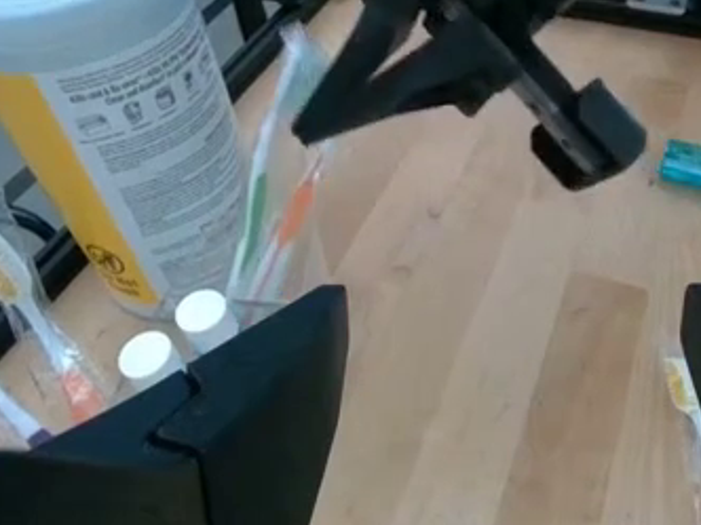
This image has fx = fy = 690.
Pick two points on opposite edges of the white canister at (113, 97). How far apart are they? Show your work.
True size ~ 10.1 cm
Endpoints: (24, 155), (208, 36)
Size in pixels = sqrt((208 - 24)**2 + (155 - 36)**2) = 219 px
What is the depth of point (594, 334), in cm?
39.3
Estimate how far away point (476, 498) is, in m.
0.33
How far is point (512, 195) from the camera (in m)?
0.47
